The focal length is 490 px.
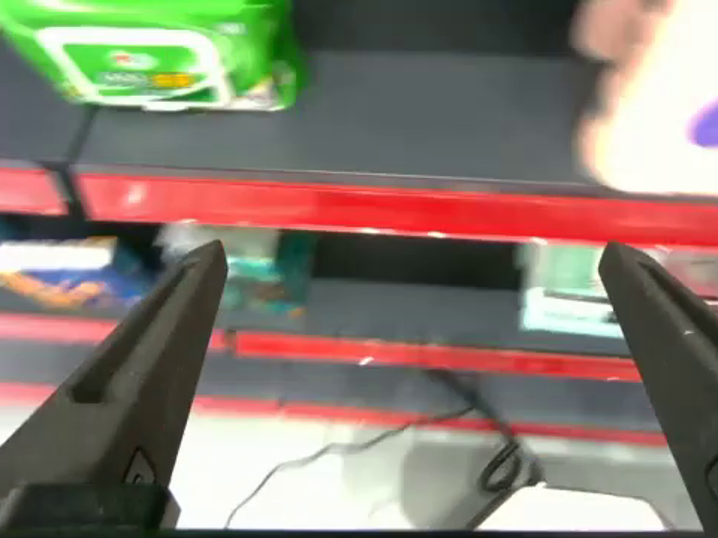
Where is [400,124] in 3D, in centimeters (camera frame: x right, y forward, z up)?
(3.2, 38.1, 11.2)

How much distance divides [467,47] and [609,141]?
16.3cm

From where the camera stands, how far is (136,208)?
0.40 metres

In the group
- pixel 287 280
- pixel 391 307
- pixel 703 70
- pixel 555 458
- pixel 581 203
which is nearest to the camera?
pixel 703 70

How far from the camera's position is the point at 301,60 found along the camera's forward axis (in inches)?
15.94

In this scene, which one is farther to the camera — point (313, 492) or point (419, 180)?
point (313, 492)

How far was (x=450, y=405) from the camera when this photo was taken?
39.56 inches

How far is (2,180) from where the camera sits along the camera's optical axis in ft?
1.28

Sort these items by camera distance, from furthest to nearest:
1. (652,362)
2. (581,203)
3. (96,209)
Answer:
1. (96,209)
2. (581,203)
3. (652,362)

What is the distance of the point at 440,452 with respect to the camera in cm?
117.7

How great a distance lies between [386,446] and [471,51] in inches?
39.07

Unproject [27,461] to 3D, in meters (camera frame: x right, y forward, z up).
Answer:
(-0.046, 0.070, -0.027)

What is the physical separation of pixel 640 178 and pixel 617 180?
15 millimetres

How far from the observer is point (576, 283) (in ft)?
2.22

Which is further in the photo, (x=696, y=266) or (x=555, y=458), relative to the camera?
(x=555, y=458)

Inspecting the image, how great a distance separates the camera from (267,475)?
117.4 centimetres

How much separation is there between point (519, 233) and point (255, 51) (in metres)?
0.23

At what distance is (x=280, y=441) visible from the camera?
1191mm

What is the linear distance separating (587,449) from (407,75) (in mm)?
1078

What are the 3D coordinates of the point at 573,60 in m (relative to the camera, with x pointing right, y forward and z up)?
(0.178, 0.401, 0.173)

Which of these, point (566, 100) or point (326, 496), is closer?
point (566, 100)

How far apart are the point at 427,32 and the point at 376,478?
1029mm

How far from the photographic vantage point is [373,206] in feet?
1.21
